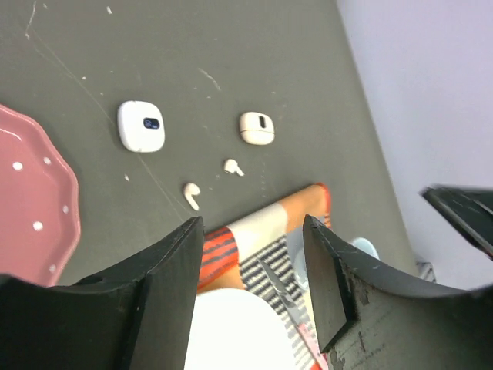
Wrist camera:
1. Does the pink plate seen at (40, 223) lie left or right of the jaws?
I'm going with left.
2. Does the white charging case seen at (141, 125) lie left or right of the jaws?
I'm going with left.
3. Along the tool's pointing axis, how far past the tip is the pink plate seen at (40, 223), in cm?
The pink plate seen at (40, 223) is 5.1 cm ahead.
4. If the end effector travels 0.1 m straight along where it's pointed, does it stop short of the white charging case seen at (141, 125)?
yep
